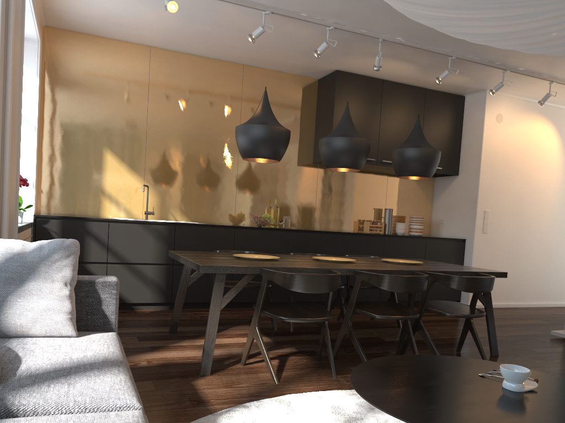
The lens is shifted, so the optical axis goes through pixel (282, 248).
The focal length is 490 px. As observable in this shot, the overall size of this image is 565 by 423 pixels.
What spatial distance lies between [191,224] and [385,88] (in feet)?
9.78

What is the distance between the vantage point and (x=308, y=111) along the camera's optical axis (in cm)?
614

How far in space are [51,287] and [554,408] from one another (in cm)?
190

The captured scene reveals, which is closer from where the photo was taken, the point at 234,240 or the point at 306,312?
the point at 306,312

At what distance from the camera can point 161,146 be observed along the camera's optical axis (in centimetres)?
547

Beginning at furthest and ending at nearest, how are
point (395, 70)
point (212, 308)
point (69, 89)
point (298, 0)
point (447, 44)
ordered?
point (395, 70)
point (69, 89)
point (447, 44)
point (298, 0)
point (212, 308)

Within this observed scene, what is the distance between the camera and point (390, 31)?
4.51 m

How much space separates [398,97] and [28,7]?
4.12 meters

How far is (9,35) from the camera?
2.50 m

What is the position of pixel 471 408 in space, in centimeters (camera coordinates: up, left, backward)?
(-46, -54, -140)

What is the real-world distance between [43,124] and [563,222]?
6.72 m

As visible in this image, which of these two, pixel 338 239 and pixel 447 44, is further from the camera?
pixel 338 239

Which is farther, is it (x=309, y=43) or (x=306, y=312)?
(x=309, y=43)

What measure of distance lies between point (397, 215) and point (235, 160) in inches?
95.9

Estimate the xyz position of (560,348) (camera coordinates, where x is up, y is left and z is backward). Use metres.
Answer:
(-0.89, -2.46, -4.32)

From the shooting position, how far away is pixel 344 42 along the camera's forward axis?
4.87 meters

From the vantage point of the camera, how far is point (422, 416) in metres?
1.32

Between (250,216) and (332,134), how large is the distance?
2334 mm

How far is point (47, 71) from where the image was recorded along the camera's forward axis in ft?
16.3

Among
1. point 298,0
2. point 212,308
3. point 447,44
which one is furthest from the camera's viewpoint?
point 447,44

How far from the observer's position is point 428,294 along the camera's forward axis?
356 cm

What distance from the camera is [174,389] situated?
272 centimetres

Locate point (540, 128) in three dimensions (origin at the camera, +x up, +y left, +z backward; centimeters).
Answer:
(161, -347, -656)
